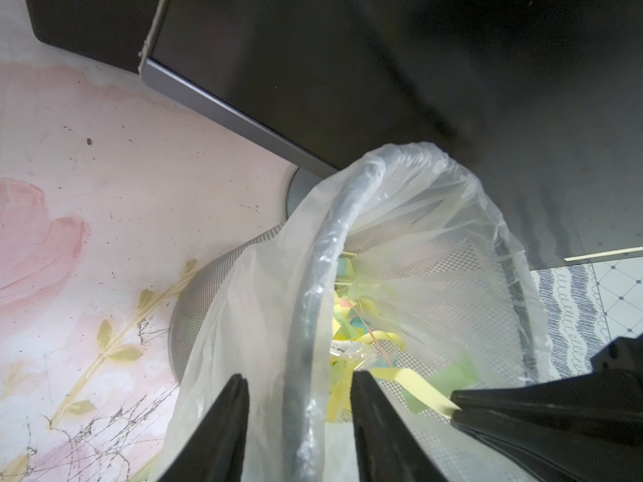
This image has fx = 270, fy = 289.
> What is the depth value of the surface at (1, 246) (centimetres)? Tell me briefly.
21.2 cm, roughly.
> What is the depth value of the surface at (566, 382) (centimetres)? Tell me briefly.
15.1 cm, roughly.
> What is the depth value of the surface at (119, 36) (centimetres)? Tell me briefly.
24.6 cm, roughly.
> What is the depth value of the surface at (481, 346) (centimetres)? Tell me briefly.
23.4 cm, roughly.
> What is the depth value of the surface at (350, 106) (centimetres)? Tell me briefly.
15.6 cm, roughly.
> What is the depth value of the surface at (535, 410) (centimetres)? Tell me briefly.
15.0 cm, roughly.
> Say how far the surface at (338, 193) is from the surface at (350, 106). [centimetres] Tell me briefly.
6.7 cm or so.
> Could you estimate how far the surface at (338, 193) is from the camera (centimetres)? Tell me briefly.
Depth: 11.6 cm.
